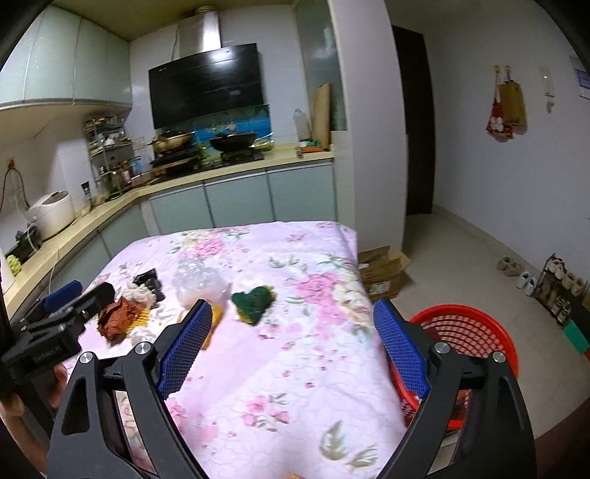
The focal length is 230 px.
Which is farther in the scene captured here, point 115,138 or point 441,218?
point 441,218

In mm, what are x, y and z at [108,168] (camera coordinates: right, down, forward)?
(-1209, -486, 1065)

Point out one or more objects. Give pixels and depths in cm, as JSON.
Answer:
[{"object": "green sponge", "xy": [254, 300], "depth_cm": 31.9}, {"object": "black wrapper", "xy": [149, 282], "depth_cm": 36.6}, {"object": "brown crumpled paper", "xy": [117, 319], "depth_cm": 27.5}, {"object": "plastic bag", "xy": [201, 284], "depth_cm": 32.5}]

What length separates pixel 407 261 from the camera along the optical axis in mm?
1123

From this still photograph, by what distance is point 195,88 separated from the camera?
1.231 metres

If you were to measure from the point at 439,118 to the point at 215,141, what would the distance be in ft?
6.802

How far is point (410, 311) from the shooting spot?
3.568 feet

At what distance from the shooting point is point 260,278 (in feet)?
1.319

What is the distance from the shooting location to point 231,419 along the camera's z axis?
0.588ft

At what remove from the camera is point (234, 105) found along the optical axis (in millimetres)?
1364

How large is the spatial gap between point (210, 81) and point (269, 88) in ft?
1.473

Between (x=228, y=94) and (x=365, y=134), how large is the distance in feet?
3.397

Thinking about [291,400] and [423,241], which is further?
[423,241]

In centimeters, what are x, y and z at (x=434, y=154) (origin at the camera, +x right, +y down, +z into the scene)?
(146.8, -90.9, 189.8)

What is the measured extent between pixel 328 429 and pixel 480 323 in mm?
287

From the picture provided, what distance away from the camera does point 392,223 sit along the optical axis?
1.159 metres

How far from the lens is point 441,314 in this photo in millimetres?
291
